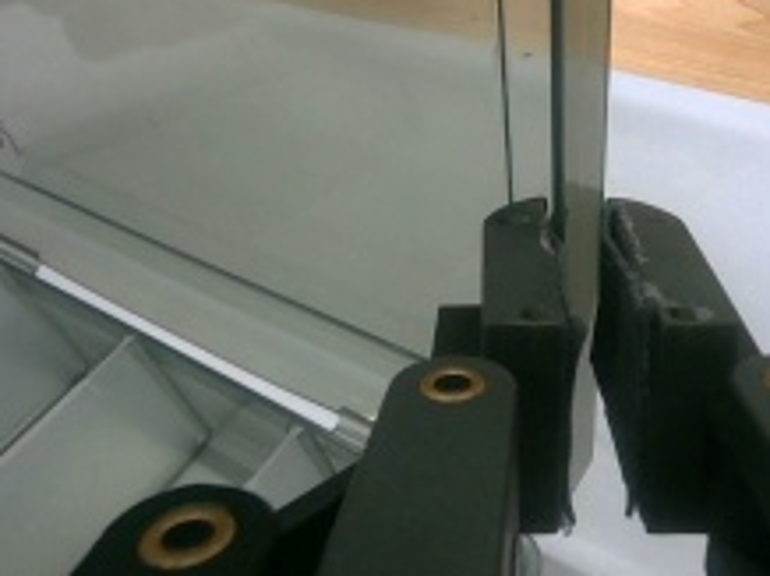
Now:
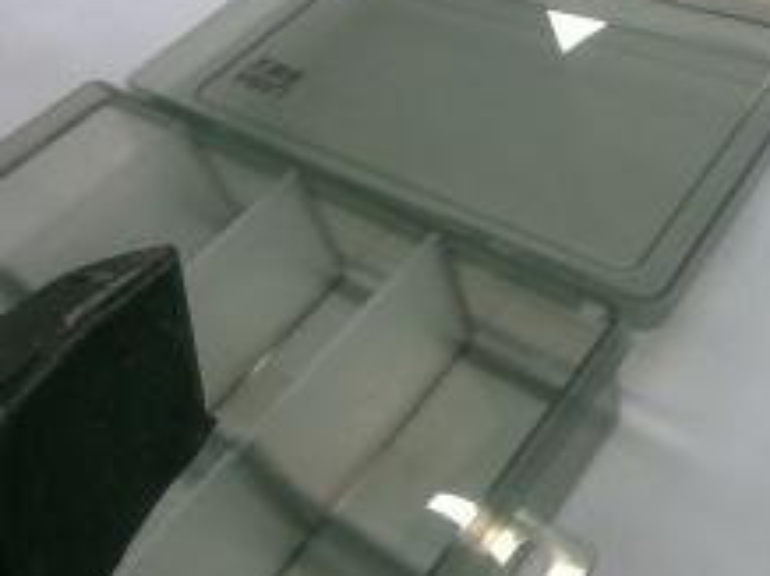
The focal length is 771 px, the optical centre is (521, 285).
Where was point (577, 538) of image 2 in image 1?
out of view
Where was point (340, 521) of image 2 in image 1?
out of view
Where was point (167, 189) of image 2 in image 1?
out of view
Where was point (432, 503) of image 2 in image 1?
out of view
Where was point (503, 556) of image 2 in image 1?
out of view
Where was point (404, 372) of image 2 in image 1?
out of view
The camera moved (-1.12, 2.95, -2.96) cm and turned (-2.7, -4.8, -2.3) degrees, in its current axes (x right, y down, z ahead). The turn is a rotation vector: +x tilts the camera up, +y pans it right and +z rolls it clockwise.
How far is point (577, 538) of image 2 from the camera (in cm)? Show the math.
Same point in image 1: out of view, so can't triangulate
Estimated depth ≈ 17.1 cm
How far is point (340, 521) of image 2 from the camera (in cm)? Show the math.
Same point in image 1: out of view, so can't triangulate
Estimated depth ≈ 18.1 cm
